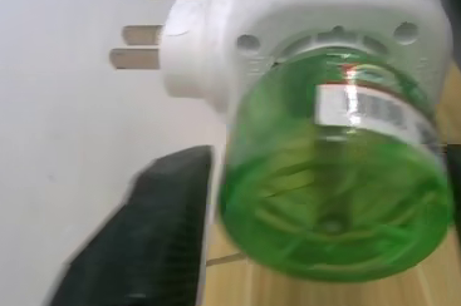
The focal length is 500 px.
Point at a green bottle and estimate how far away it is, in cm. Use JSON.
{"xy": [334, 193], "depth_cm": 8.5}
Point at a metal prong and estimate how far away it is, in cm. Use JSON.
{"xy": [123, 58], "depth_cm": 14.4}
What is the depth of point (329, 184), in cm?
8.5
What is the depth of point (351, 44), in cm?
10.9
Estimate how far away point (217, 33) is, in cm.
11.9
